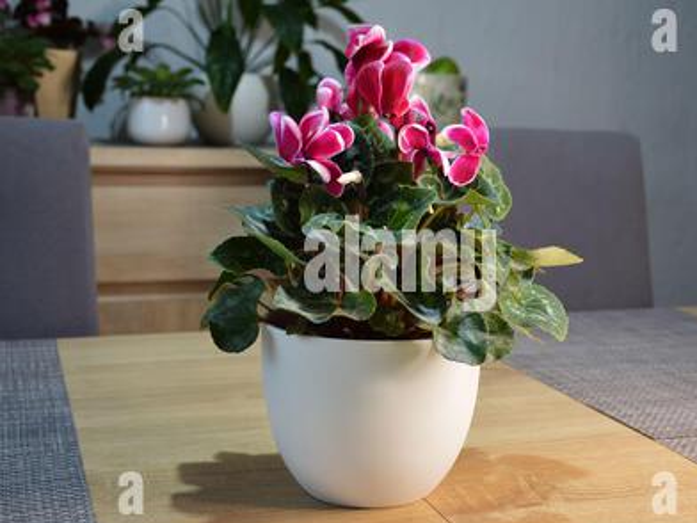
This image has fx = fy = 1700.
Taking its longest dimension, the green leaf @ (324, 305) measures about 6.4 centimeters.
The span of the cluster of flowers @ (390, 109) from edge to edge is 13.9 centimeters.
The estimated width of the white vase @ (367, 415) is 13.2 centimeters.
